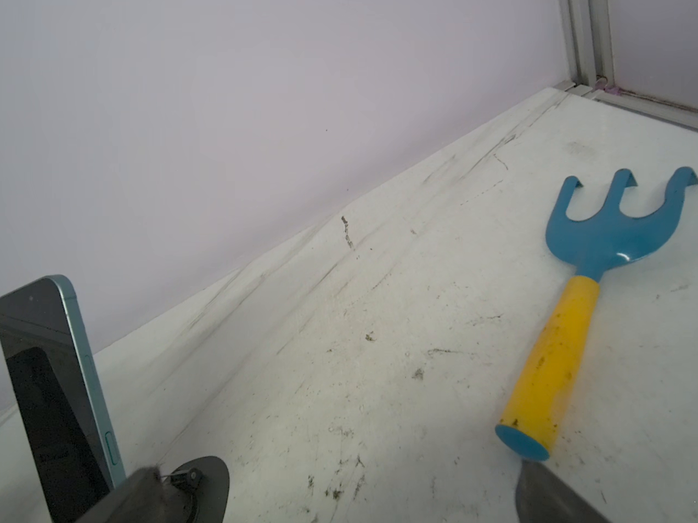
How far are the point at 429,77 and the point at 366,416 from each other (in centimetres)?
37.6

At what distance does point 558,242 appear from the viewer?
0.258 meters

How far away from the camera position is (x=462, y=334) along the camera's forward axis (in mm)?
259

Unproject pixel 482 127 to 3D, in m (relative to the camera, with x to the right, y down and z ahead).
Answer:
(0.157, -0.147, 0.449)

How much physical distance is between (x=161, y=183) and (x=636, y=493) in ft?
1.663

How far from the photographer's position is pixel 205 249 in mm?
516

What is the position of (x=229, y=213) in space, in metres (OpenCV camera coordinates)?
(-0.163, -0.061, 0.496)

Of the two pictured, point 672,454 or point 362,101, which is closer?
point 672,454

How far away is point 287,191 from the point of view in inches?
19.40

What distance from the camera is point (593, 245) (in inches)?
9.27

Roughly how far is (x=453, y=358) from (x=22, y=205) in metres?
0.537

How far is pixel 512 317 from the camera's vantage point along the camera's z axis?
250 millimetres

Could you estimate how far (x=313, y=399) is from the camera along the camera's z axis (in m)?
0.278

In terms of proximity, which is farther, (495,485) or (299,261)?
(299,261)

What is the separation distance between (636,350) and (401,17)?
0.378m

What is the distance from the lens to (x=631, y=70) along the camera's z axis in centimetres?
42.5

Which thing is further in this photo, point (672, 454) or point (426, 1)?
point (426, 1)

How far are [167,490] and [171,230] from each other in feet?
1.048

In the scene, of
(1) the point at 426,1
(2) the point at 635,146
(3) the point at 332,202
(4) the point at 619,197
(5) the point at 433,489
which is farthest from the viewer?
(3) the point at 332,202

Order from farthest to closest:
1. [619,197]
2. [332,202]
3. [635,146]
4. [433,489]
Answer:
[332,202] > [635,146] > [619,197] > [433,489]

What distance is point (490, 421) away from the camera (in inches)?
8.23

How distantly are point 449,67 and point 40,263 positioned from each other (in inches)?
23.09

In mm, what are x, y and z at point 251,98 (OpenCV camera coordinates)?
(-115, -177, 433)
